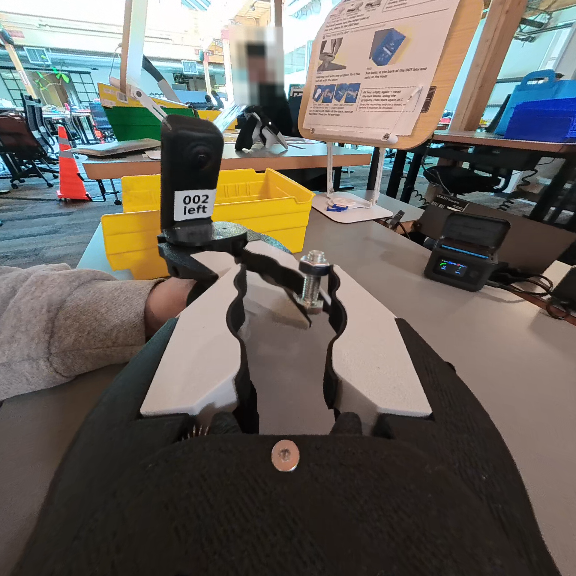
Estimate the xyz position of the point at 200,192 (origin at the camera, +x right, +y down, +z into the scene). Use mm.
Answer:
(-78, -85, 215)

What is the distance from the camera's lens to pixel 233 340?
0.083 meters

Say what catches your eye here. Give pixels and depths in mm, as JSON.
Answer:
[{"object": "bolt", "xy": [308, 286], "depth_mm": 141}, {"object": "lit screen", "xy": [455, 266], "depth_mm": 339}, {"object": "white stand", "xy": [351, 209], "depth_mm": 618}]

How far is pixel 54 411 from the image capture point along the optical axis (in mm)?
200

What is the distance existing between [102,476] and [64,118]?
6.142m

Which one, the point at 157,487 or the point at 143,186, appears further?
the point at 143,186

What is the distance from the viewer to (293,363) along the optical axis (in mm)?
241

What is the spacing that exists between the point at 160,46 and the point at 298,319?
736.7 centimetres

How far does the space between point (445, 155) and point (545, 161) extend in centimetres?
74.9

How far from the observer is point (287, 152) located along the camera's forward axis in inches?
27.94

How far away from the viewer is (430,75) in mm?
430

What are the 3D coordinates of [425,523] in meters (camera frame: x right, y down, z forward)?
(0.024, 0.040, 0.041)

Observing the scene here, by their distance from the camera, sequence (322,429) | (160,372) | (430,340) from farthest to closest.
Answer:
(430,340) > (322,429) > (160,372)

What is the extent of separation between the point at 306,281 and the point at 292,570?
115 millimetres

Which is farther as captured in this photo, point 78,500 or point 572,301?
point 572,301

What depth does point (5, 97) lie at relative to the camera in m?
4.358

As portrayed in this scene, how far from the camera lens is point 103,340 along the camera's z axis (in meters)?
0.229

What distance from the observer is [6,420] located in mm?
193
